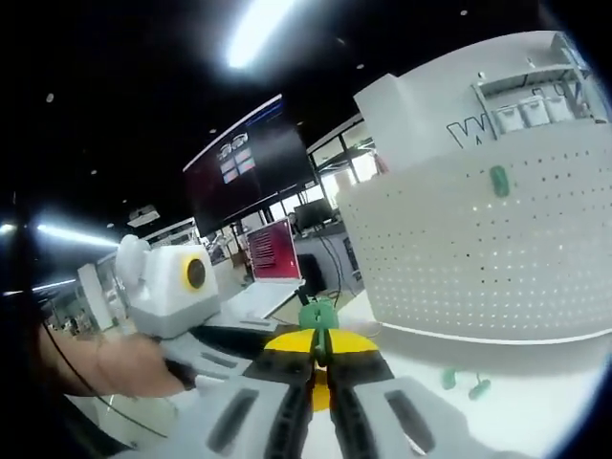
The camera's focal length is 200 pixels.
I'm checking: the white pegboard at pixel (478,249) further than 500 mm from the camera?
No
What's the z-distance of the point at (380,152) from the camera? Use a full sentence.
The point at (380,152) is at a depth of 2680 mm.
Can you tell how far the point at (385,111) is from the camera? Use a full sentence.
In this image, the depth of the point at (385,111) is roughly 2352 mm.
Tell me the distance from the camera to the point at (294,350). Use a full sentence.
Along the camera's viewing axis, the point at (294,350) is 78 mm out.
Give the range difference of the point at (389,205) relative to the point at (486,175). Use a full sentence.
From the camera, the point at (389,205) is more distant than the point at (486,175) by 156 mm.
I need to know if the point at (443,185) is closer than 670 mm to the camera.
Yes
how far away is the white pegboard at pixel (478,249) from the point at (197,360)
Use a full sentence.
The vector from the point at (197,360) to the white pegboard at pixel (478,249) has a length of 376 mm.
